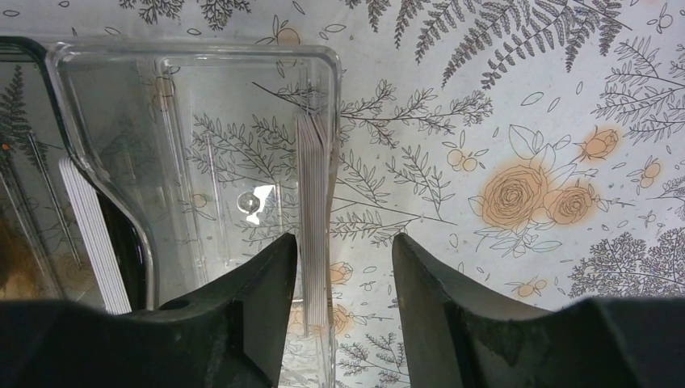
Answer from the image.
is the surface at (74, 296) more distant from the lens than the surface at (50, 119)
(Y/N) Y
